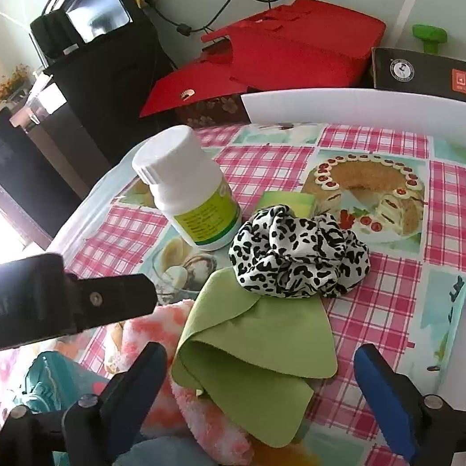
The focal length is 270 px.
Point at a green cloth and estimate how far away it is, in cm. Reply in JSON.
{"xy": [252, 350], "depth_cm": 13.2}
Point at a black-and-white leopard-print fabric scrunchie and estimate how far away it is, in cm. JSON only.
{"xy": [281, 254], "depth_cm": 15.1}
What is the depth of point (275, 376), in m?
0.130
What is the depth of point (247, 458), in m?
0.107
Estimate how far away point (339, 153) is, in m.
0.253
